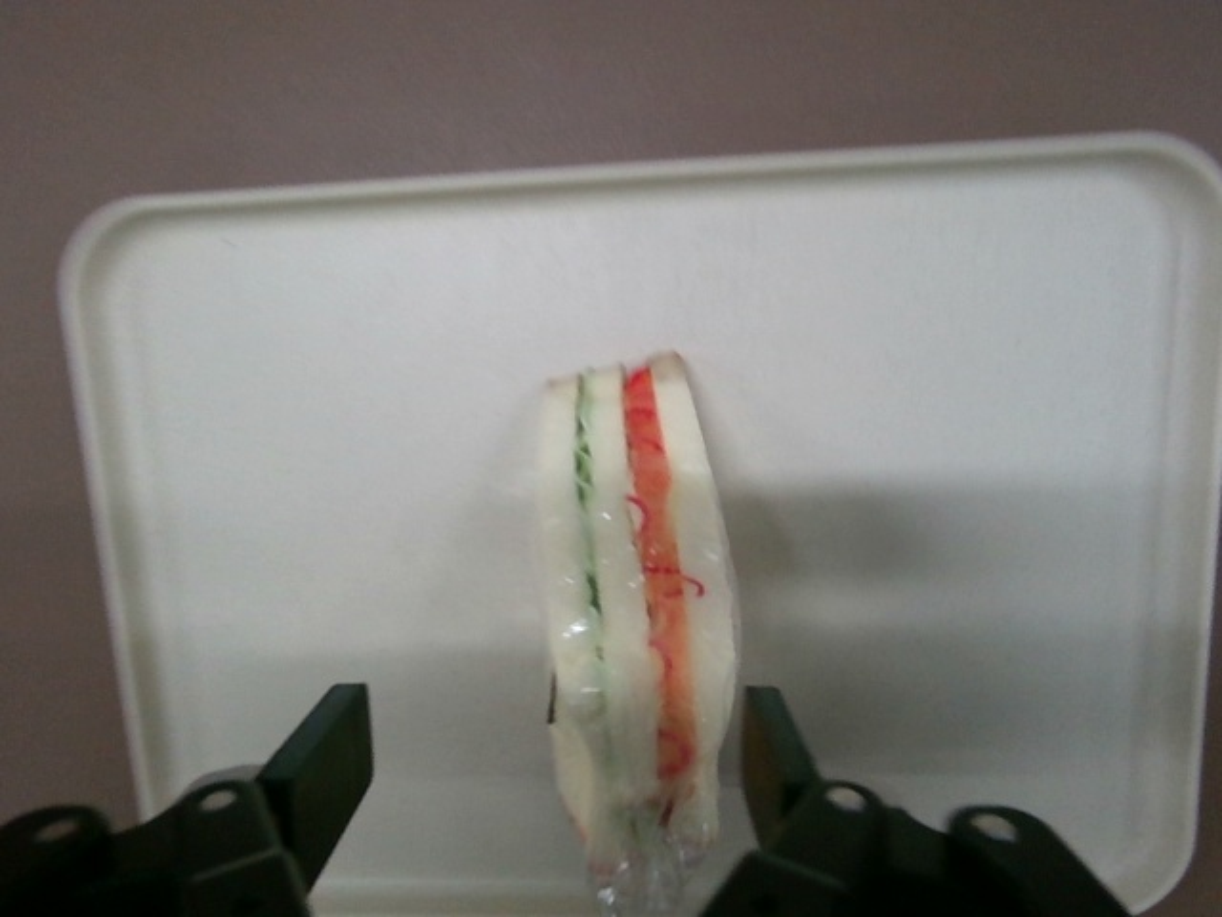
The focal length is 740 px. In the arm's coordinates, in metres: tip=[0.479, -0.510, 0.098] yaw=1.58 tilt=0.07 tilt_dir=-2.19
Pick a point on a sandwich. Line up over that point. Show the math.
Sandwich: at (640, 595)
Spot straight below the gripper: (573, 664)
Error right in the picture ≈ 0.017 m
Error up in the picture ≈ 0.016 m
Picture right, in the arm's axes = (cos(yaw), sin(yaw)) = (cos(1.58), sin(1.58)) = (-0.009, 1.000)
Picture up, in the arm's axes = (-sin(yaw), cos(yaw)) = (-1.000, -0.009)
Move = error right * picture right + error up * picture up = 0.017 * (-0.009, 1.000) + 0.016 * (-1.000, -0.009) = (-0.016, 0.017) m
Target = tip + move = (0.479, -0.510) + (-0.016, 0.017) = (0.463, -0.493) m
Length of the move = sqrt((-0.016)^2 + 0.017^2) = 0.023 m
Already lined up (within 0.02 m)? 0.023 >= 0.02, so no
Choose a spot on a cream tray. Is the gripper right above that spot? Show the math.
Cream tray: at (289, 480)
Spot straight below the gripper: (573, 664)
Error right in the picture ≈ -0.109 m
Error up in the picture ≈ 0.037 m
Picture right, in the arm's axes = (cos(yaw), sin(yaw)) = (cos(1.58), sin(1.58)) = (-0.009, 1.000)
Picture up, in the arm's axes = (-sin(yaw), cos(yaw)) = (-1.000, -0.009)
Move = error right * picture right + error up * picture up = -0.109 * (-0.009, 1.000) + 0.037 * (-1.000, -0.009) = (-0.036, -0.109) m
Target = tip + move = (0.479, -0.510) + (-0.036, -0.109) = (0.443, -0.619) m
Length of the move = sqrt((-0.036)^2 + (-0.109)^2) = 0.115 m
Lined up (within 0.02 m)? 0.115 >= 0.02, so no
